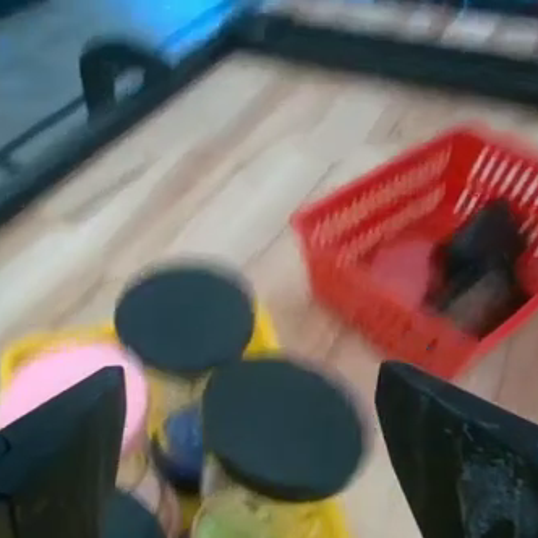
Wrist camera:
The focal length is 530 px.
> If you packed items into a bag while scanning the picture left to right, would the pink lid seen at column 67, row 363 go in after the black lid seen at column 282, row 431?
no
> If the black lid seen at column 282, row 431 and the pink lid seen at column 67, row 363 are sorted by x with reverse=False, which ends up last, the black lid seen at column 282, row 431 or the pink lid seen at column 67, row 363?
the black lid
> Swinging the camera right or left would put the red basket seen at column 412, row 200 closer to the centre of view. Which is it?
right
